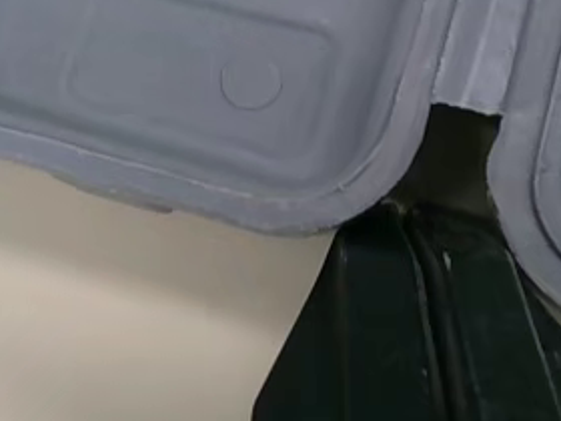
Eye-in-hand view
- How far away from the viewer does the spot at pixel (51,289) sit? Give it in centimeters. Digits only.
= 10.6
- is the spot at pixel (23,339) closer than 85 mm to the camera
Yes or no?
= No.
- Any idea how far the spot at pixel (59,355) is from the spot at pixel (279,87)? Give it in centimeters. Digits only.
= 4.5
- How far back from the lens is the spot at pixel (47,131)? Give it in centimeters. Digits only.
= 9.9
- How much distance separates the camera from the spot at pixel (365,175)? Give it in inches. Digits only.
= 3.2
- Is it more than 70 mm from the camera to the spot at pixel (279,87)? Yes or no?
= Yes.
